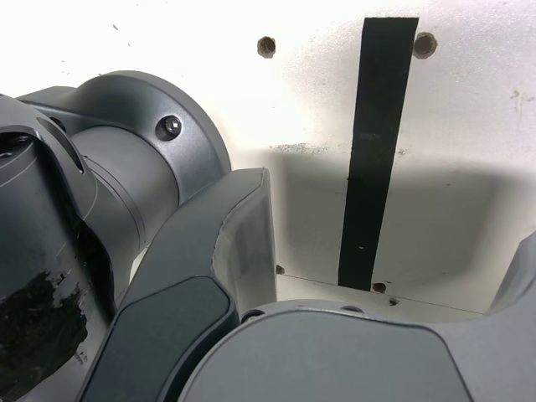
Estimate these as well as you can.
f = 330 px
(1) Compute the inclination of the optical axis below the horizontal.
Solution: 53°
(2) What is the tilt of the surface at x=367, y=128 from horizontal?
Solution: 1°
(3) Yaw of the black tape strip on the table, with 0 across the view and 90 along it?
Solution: 87°
